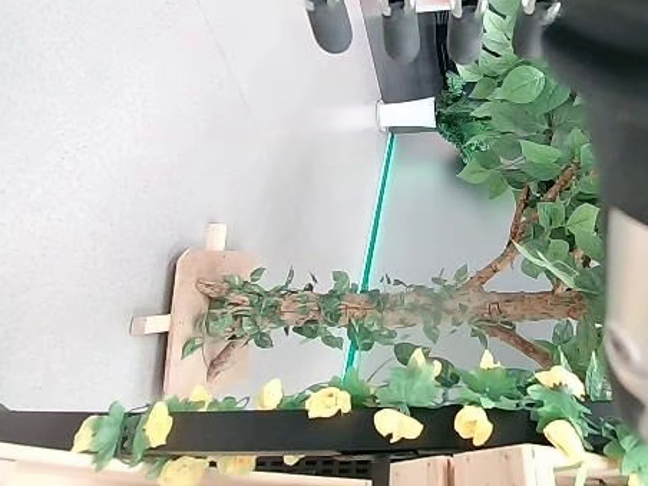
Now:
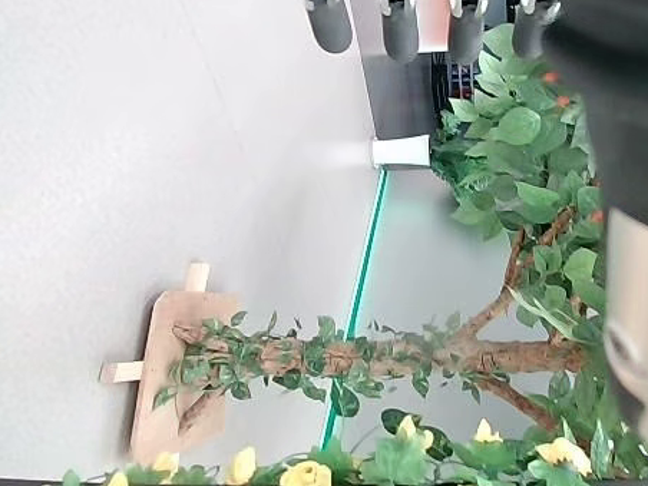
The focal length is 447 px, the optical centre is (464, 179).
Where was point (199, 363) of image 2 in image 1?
[223, 315]
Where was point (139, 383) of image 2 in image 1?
[168, 334]
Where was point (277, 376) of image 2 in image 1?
[296, 326]
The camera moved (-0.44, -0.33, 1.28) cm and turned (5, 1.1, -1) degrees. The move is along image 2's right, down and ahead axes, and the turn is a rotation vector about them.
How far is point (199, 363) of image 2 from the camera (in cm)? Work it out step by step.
In image 1: (223, 315)
Lens distortion: small
Without the rotation = (223, 315) rotated by (-5, -1.1, 1) degrees = (201, 356)
Parallax in y = 356 - 363 = -7 px, too small to triangulate
Depth by eye ≈ 71.5 cm
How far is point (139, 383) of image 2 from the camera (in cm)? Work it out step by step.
In image 1: (168, 334)
Lens distortion: small
Without the rotation = (168, 334) rotated by (-5, -1.1, 1) degrees = (142, 376)
Parallax in y = 376 - 383 = -7 px, too small to triangulate
Depth by eye ≈ 68.0 cm
